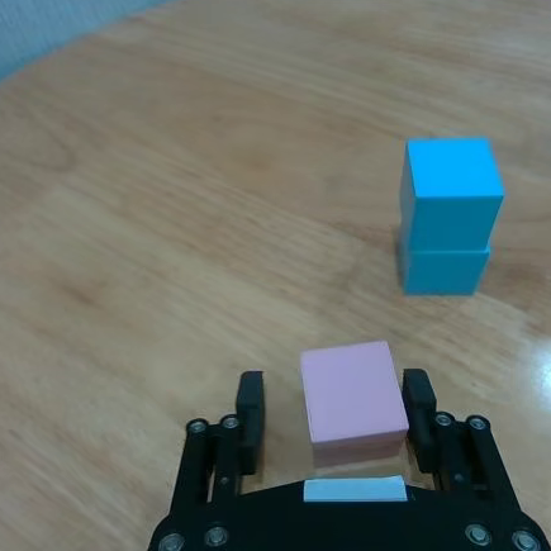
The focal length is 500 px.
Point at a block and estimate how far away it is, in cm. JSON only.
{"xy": [452, 193], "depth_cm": 16.6}
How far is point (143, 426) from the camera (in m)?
0.182
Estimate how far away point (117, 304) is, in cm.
21.5
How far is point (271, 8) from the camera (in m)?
0.368
